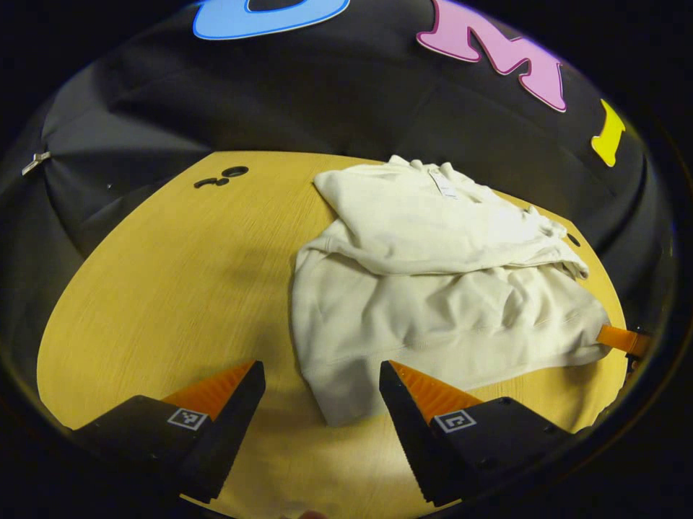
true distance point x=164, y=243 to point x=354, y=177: 301 millimeters.
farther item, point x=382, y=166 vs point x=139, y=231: Point x=382, y=166.
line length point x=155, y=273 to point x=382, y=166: 421 millimeters.
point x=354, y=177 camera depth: 346 millimeters.
